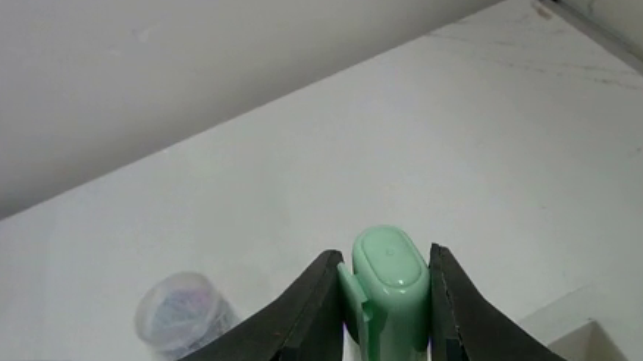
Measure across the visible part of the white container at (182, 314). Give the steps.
True size ~ 6.0 cm
Edge pixels: (143, 340), (217, 290)
Size in the image = sqrt((217 - 143)**2 + (340 - 290)**2) = 89 px
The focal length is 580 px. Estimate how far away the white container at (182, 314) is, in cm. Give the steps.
Depth = focal length * true size / size in the image = 580 * 6.0 / 89 = 39.1 cm
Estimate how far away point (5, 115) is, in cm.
59.1
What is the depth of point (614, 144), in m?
0.479
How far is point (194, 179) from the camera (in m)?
0.581
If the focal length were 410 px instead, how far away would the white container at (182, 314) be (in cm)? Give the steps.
Depth = focal length * true size / size in the image = 410 * 6.0 / 89 = 27.6 cm
